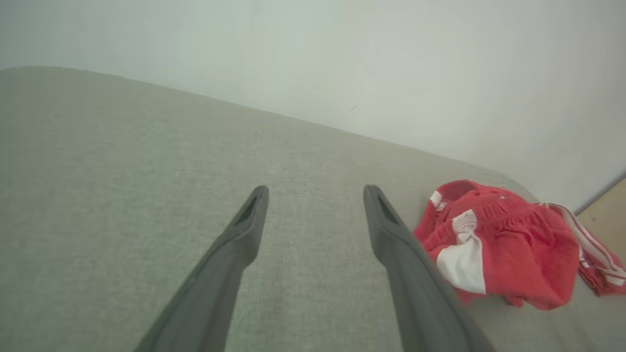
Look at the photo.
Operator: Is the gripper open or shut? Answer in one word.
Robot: Open
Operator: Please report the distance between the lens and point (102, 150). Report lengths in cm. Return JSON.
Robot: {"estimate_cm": 22.0}
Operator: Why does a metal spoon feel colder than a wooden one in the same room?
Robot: Metal conducts heat away from your hand faster than wood does.
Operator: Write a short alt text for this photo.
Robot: A crumpled red and white piece of fabric lies on a grey-green surface beside a pale wall, with two dark gripper fingers in front.
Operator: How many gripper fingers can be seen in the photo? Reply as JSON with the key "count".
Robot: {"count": 2}
